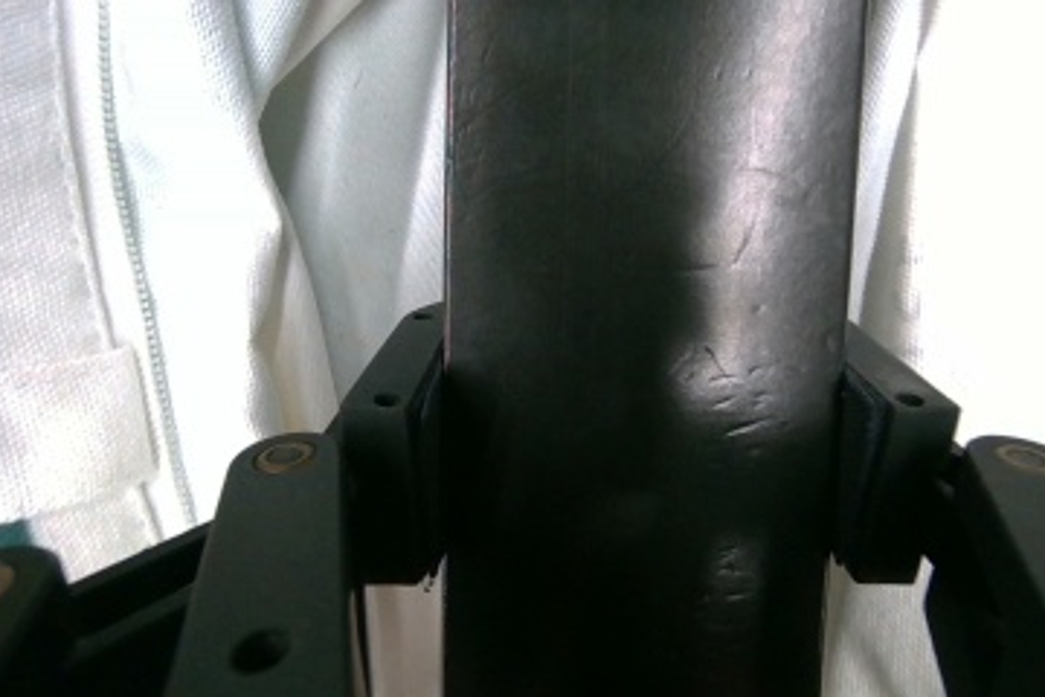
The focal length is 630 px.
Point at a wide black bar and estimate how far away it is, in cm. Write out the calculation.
Position in the image: (654, 123)
Edges: (449, 345), (841, 351)
Size in the image = √((841 − 449)² + (351 − 345)²) = 392 px
Actual size ≈ 4.9 cm
Distance = focal length × actual size ÷ size in the image = 630 × 4.9 ÷ 392 = 7.9 cm
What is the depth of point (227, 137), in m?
0.12
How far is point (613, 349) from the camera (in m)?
0.08
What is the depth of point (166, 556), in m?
0.07
